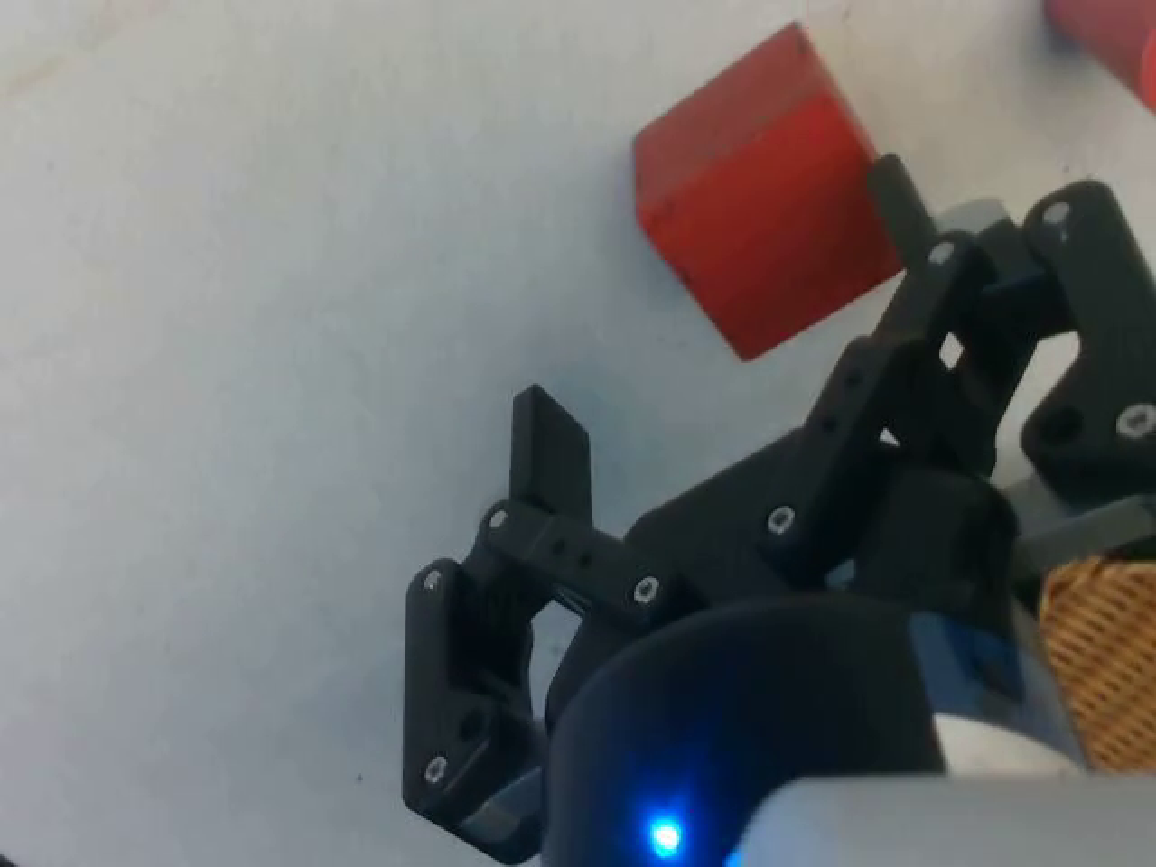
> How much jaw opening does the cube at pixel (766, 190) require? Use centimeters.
about 4.9 centimeters
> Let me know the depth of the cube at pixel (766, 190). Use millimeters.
about 233 millimeters
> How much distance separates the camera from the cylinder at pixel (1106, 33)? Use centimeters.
about 22.9 centimeters
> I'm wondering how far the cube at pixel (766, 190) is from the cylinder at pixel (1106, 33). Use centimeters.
about 7.6 centimeters
